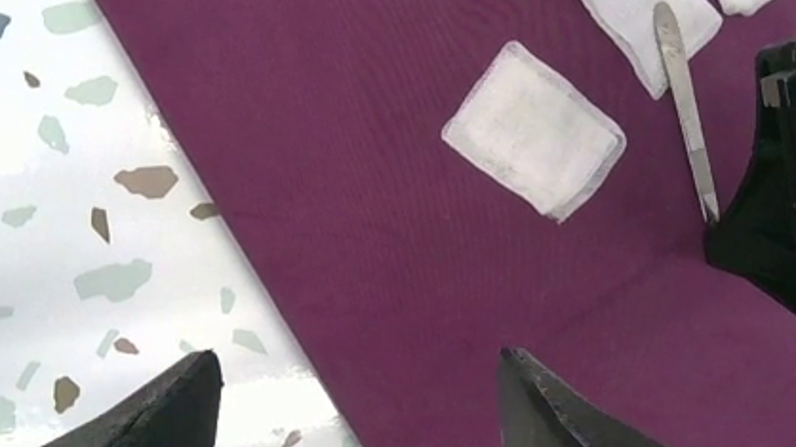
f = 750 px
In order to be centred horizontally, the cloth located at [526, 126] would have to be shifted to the left.
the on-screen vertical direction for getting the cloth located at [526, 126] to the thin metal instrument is up
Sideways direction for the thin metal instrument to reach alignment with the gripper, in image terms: left.
